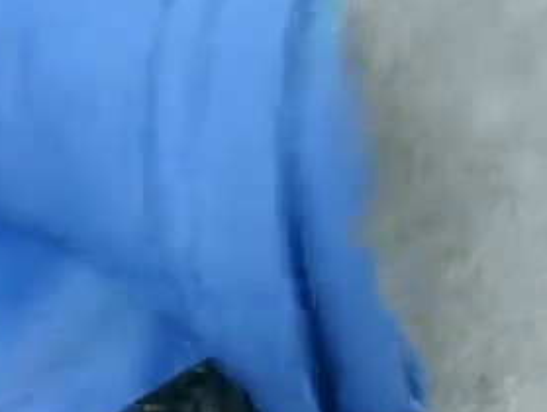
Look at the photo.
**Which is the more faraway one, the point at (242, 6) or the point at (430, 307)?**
The point at (430, 307).

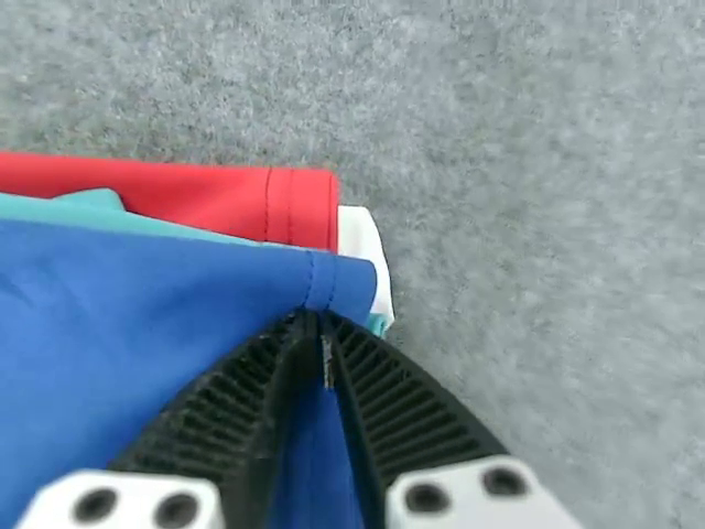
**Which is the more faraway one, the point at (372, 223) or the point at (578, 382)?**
The point at (578, 382).

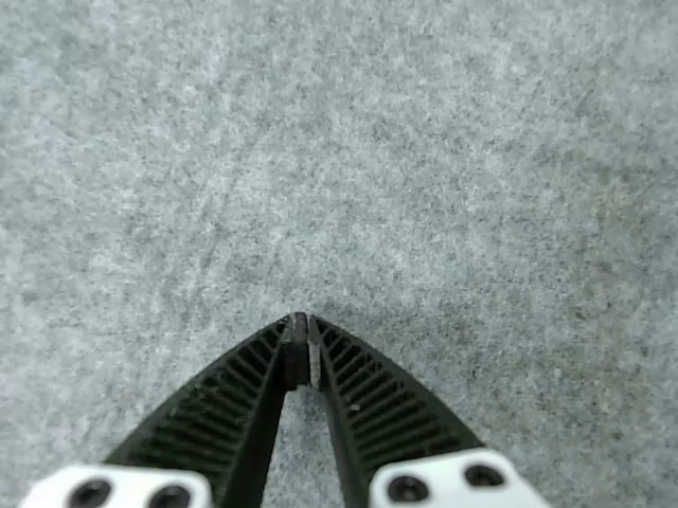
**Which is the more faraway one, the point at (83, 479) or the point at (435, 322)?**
The point at (435, 322).

